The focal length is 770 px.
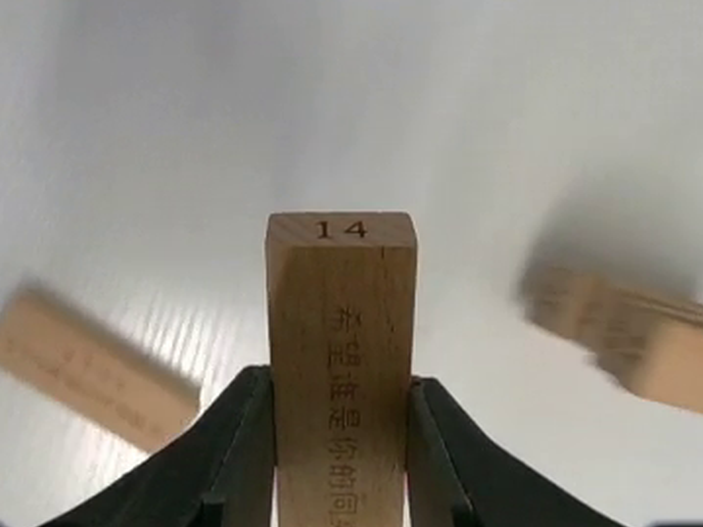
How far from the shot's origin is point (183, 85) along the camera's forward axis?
261mm

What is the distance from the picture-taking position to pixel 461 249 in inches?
11.46

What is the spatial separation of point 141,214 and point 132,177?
13 mm

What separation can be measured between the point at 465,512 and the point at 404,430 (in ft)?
0.18

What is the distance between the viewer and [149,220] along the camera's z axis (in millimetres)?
268

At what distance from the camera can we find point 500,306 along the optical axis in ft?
0.98

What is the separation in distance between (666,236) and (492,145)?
0.271 ft

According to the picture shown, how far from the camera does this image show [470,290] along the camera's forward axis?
295 millimetres

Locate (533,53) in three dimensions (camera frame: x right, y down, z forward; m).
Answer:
(0.066, -0.076, 0.281)

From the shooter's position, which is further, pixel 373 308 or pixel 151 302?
pixel 151 302

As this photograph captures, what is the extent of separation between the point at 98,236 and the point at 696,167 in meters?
0.23

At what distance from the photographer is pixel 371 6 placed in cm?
26.7

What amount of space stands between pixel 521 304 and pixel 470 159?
61mm

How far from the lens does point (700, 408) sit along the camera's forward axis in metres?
0.23

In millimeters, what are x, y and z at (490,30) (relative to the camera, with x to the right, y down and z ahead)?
(49, -83, 276)

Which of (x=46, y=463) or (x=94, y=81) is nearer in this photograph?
(x=94, y=81)

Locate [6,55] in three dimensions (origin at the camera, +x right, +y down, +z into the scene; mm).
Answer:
(-111, -67, 249)

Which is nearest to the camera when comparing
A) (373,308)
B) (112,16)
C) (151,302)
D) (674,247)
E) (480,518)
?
(480,518)

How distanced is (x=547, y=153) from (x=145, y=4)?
151mm

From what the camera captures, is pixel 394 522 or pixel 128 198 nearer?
pixel 394 522

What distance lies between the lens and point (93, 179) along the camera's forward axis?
26.1 centimetres

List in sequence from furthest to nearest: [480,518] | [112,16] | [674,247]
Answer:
[674,247]
[112,16]
[480,518]

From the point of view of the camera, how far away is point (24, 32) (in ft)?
0.81
